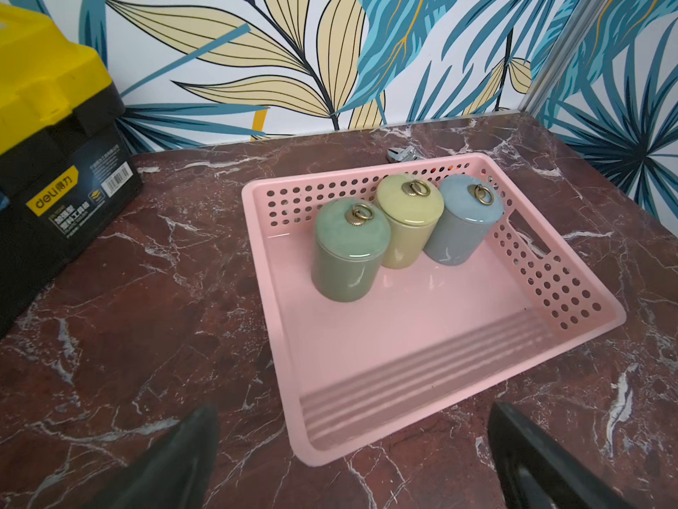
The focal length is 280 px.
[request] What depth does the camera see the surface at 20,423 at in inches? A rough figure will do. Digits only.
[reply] 10
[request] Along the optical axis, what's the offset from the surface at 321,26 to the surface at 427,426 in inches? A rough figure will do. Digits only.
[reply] -6
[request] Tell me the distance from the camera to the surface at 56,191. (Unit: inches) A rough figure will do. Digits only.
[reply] 11
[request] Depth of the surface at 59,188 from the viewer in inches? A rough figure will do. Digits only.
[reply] 12
